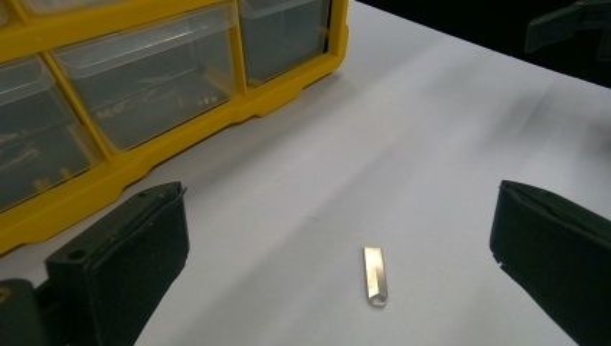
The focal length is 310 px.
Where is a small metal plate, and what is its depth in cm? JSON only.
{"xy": [373, 261], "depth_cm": 20.2}
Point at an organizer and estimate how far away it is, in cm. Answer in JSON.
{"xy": [133, 75], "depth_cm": 20.2}
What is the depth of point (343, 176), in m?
0.254
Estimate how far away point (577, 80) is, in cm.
37.4
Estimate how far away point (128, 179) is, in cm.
22.5
